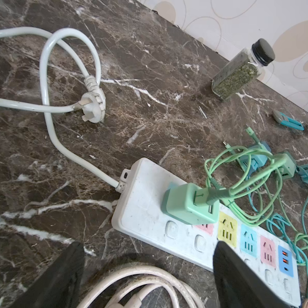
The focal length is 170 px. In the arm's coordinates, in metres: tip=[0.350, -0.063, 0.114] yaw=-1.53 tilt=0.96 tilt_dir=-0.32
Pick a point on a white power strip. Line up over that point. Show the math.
White power strip: pixel (144, 203)
Spot straight below the gripper: (100, 244)
Offset right in the image ≈ 0.035 m
Offset up in the image ≈ 0.038 m
Image right, in the arm's axes = (cos(yaw), sin(yaw)) = (cos(-1.53), sin(-1.53)) = (0.041, -0.999)
Image up, in the arm's axes = (-sin(yaw), cos(yaw)) = (0.999, 0.041)
Move = offset right * image right + offset up * image up = 0.035 * (0.041, -0.999) + 0.038 * (0.999, 0.041) = (0.039, -0.033) m
Target = tip + move = (0.350, -0.063) + (0.039, -0.033) = (0.389, -0.096) m
Length of the move = sqrt(0.039^2 + (-0.033)^2) = 0.051 m
Lined up already (within 0.02 m)? 0.051 >= 0.02, so no
